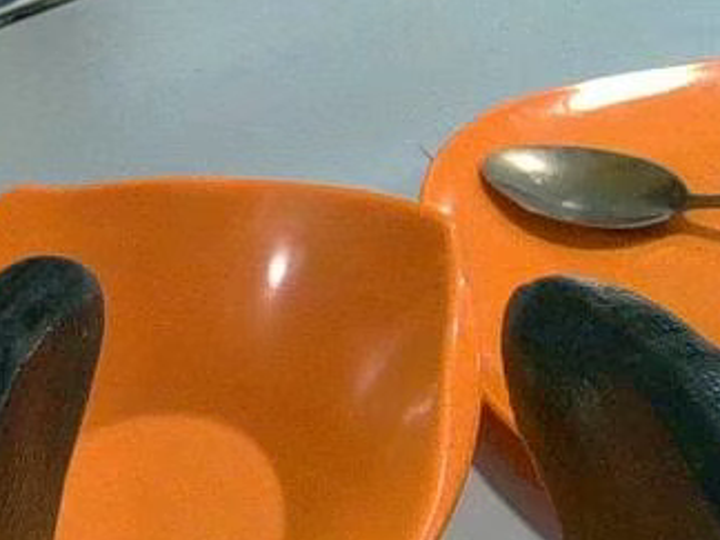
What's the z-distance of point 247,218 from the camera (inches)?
10.0 in or so.

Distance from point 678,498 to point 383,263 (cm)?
About 15.4 cm apart.

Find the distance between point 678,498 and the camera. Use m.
0.073 m.

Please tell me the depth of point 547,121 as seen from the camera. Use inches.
It's roughly 13.3 in from the lens.

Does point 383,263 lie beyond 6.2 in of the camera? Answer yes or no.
Yes.

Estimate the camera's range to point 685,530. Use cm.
7.3 cm, roughly.

